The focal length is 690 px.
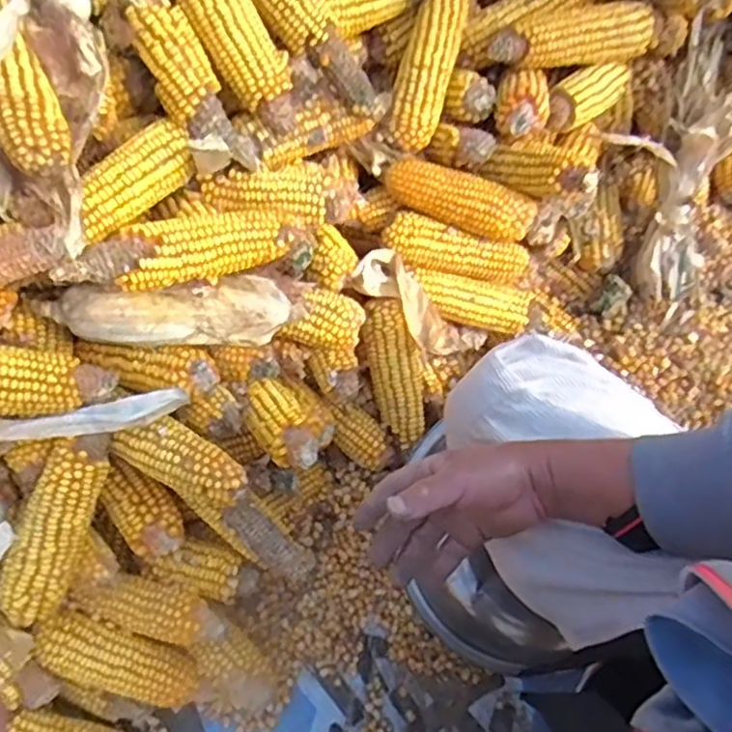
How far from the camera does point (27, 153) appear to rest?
1.457 feet

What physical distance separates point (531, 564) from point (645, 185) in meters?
0.508

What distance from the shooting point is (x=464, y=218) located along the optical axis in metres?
0.697

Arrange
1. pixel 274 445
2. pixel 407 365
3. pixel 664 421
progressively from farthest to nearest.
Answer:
pixel 407 365 > pixel 274 445 > pixel 664 421

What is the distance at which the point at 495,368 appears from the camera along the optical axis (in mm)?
561

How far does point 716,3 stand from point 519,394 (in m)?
0.521

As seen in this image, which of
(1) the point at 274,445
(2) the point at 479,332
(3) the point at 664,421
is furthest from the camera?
(2) the point at 479,332

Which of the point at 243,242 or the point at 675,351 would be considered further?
the point at 675,351

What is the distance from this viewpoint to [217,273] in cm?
56.7

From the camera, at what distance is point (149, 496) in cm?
62.4

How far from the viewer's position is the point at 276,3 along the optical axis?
0.592 meters

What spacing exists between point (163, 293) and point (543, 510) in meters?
0.338

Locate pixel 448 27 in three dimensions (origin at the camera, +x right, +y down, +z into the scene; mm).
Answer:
(80, -330, 674)

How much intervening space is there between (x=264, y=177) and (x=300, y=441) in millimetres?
238

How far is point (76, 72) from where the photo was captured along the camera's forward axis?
50.6 cm

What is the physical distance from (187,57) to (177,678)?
53.7 cm

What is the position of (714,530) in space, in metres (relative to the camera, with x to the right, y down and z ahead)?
(0.205, 0.097, 0.407)

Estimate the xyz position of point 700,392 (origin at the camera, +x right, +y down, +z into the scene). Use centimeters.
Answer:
(36.4, 2.9, 75.2)

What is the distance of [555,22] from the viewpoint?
26.81 inches

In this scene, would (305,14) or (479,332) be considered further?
(479,332)

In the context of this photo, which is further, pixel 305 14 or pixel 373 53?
pixel 373 53

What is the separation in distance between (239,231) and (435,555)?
0.300 meters

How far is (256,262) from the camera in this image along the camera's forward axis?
58.4cm
